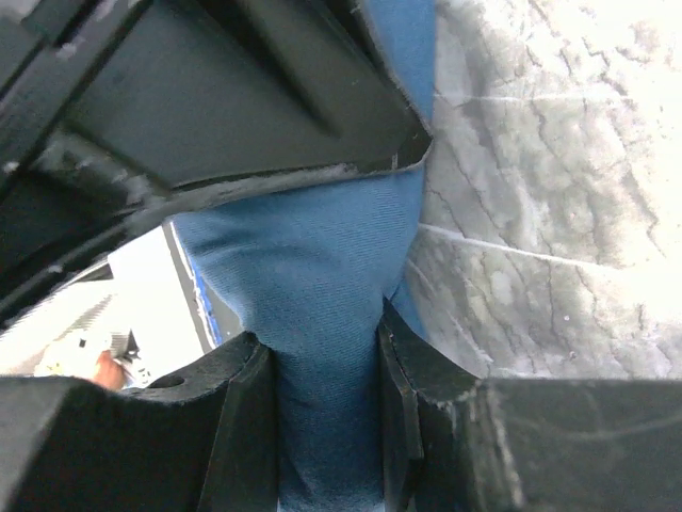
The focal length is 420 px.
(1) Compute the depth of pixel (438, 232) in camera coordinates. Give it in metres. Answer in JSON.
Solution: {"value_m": 0.136}
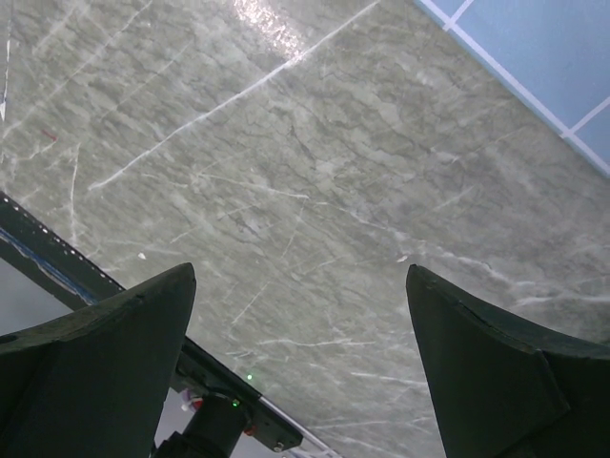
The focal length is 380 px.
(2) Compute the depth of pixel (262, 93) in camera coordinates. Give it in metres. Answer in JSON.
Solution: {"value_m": 0.243}
